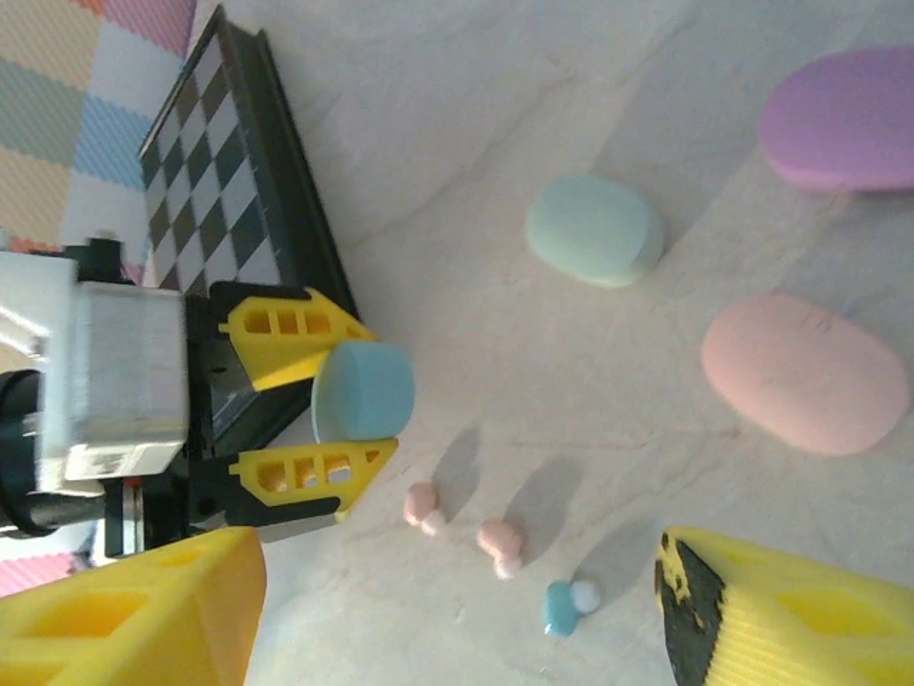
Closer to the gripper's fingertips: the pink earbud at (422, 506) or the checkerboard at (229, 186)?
the pink earbud
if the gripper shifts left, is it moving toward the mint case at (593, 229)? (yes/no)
no
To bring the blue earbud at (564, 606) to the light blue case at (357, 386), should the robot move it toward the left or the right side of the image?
left
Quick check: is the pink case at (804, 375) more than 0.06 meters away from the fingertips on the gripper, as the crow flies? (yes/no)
yes
